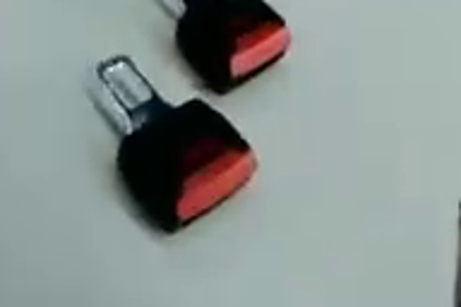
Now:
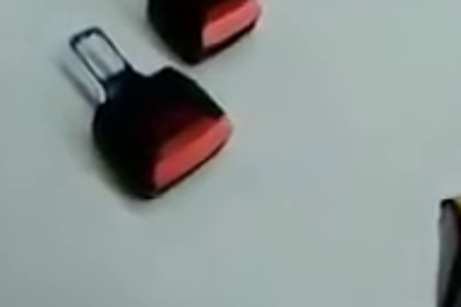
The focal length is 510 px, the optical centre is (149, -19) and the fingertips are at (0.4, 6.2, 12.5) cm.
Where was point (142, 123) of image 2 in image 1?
[169, 155]
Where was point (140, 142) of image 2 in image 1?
[166, 174]
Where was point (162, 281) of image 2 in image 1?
out of view
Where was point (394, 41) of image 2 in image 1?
[423, 66]
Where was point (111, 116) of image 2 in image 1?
[137, 147]
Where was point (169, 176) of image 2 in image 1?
[194, 209]
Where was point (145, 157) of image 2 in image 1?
[170, 189]
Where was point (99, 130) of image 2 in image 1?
[125, 161]
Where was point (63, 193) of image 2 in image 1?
[87, 225]
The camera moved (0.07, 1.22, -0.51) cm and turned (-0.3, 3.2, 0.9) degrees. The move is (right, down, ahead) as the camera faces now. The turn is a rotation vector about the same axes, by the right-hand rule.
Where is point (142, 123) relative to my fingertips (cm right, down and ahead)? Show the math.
Same point in image 1: (169, 155)
Lens distortion: too large to triangulate
Estimated depth ≈ 21.2 cm
Right of the camera ≈ -0.3 cm
Down from the camera ≈ 6.1 cm
Offset = (right, down, depth) - fingertips = (-0.3, 6.1, 21.2) - (0.4, 6.2, 12.5) = (-0.7, -0.1, 8.7) cm
Is that point where the fingertips would close? no
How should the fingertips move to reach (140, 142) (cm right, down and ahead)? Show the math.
Same point in image 1: (166, 174)
Lens distortion: too large to triangulate
Estimated depth ≈ 20.7 cm
Right of the camera ≈ -0.4 cm
Down from the camera ≈ 6.8 cm
Offset = (right, down, depth) - fingertips = (-0.4, 6.8, 20.7) - (0.4, 6.2, 12.5) = (-0.8, 0.6, 8.2) cm
Is that point where the fingertips would close? no
